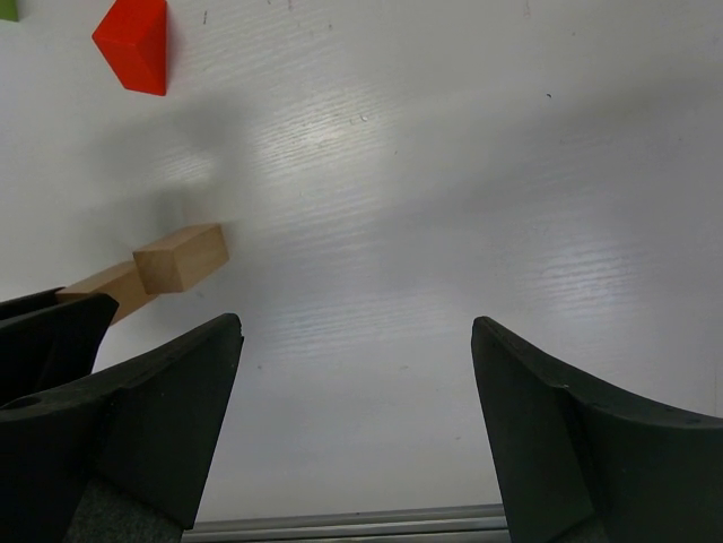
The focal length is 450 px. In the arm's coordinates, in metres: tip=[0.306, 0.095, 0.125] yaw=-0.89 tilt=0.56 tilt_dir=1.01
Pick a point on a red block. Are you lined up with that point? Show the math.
Red block: at (129, 36)
Where the gripper would land: (401, 238)
Error right in the image ≈ -0.134 m
Error up in the image ≈ 0.103 m
Image right, in the arm's axes = (cos(yaw), sin(yaw)) = (cos(-0.89), sin(-0.89)) = (0.629, -0.777)
Image up, in the arm's axes = (-sin(yaw), cos(yaw)) = (0.777, 0.629)
Move = error right × image right + error up × image up = -0.134 × (0.629, -0.777) + 0.103 × (0.777, 0.629) = (-0.004, 0.169) m
Target = tip + move = (0.306, 0.095) + (-0.004, 0.169) = (0.302, 0.264) m
Distance to move = √((-0.004)² + 0.169²) = 0.169 m
Lined up (within 0.02 m)? 0.169 ≥ 0.02, so no
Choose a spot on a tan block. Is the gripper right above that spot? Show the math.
Tan block: at (182, 259)
Where the gripper would land: (401, 238)
Error right in the image ≈ -0.108 m
Error up in the image ≈ -0.005 m
Image right, in the arm's axes = (cos(yaw), sin(yaw)) = (cos(-0.89), sin(-0.89)) = (0.629, -0.777)
Image up, in the arm's axes = (-sin(yaw), cos(yaw)) = (0.777, 0.629)
Move = error right × image right + error up × image up = -0.108 × (0.629, -0.777) + (-0.005) × (0.777, 0.629) = (-0.072, 0.081) m
Target = tip + move = (0.306, 0.095) + (-0.072, 0.081) = (0.234, 0.176) m
Distance to move = √((-0.072)² + 0.081²) = 0.108 m
Lined up (within 0.02 m)? 0.108 ≥ 0.02, so no
